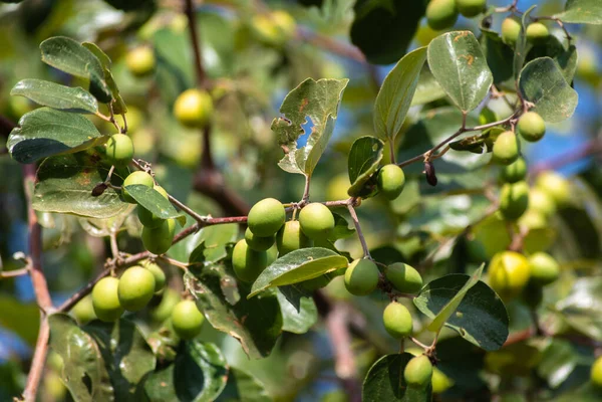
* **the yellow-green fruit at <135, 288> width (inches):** 0.7
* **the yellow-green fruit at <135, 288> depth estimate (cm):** 51.5
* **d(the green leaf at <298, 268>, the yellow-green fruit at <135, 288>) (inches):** 3.8
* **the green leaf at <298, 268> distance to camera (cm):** 46.2
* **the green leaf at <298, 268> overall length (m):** 0.042
